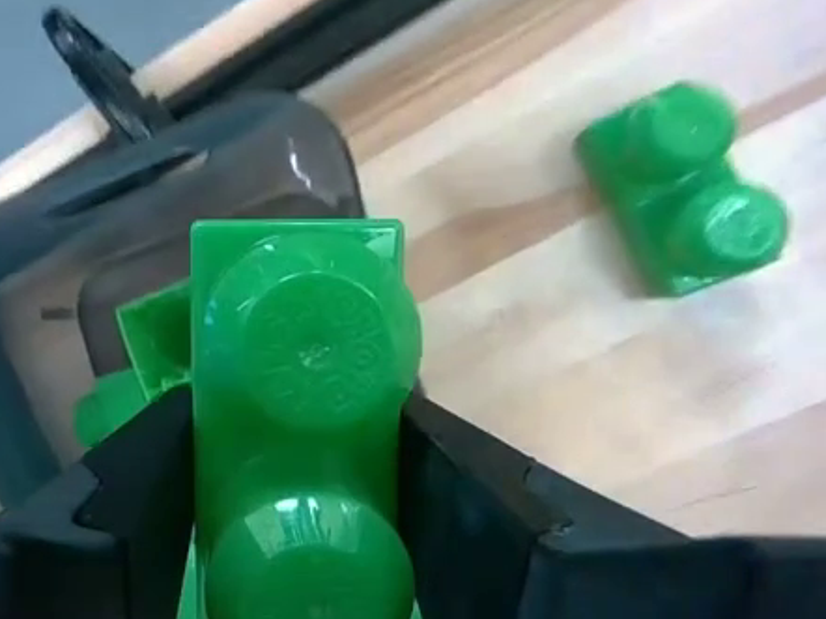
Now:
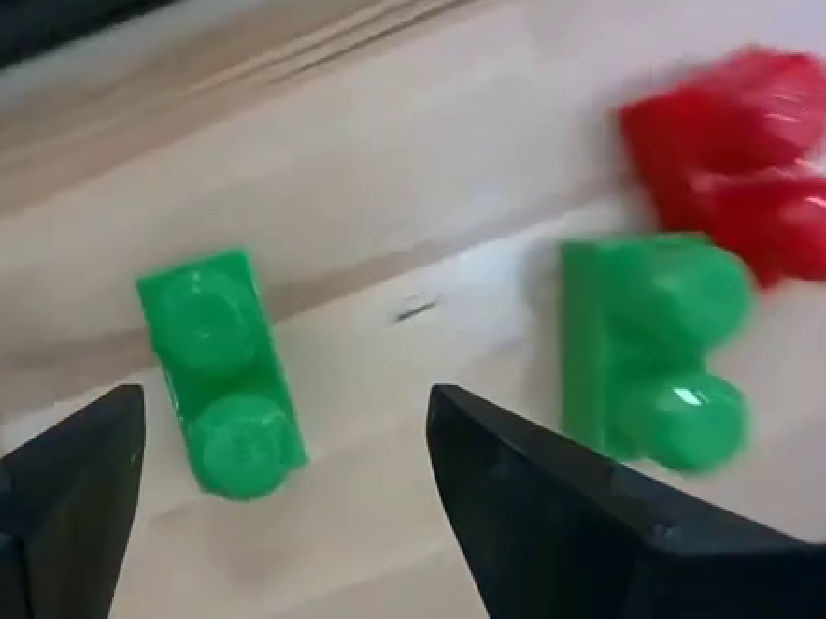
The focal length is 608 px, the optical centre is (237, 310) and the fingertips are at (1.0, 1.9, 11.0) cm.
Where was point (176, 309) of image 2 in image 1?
[665, 111]
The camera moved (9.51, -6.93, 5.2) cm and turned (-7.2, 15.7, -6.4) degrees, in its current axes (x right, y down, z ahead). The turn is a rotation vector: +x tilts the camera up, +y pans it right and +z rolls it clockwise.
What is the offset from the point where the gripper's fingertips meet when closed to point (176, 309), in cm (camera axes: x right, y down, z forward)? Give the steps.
Same point in image 1: (665, 111)
Lens distortion: small
Without the rotation = (665, 111) rotated by (7.2, -15.7, 6.4) degrees = (484, 94)
Shift in x = 484 − 176 = 308 px
Pixels from centre = 484 − 237 = 247 px
Depth = (focal length × move right − pixels from centre × move ahead) / shift = (608 × 9.51 − 247 × 5.2) / 308 = (5782.08 − 1284.4) / 308 = 4497.68 / 308 = 14.6 cm
Right of the camera = (x − centre x) × depth / focal length = (176 − 237) × 14.6 / 608 = -1.5 cm
Down from the camera = (y − centre y) × depth / focal length = (309 − 310) × 14.6 / 608 = 0.0 cm
From the fingertips = (right, down, depth) − fingertips = (-1.5, 0.0, 14.6) − (1.0, 1.9, 11.0) = (-2.5, -1.9, 3.6) cm
Is that point where the fingertips would close? no
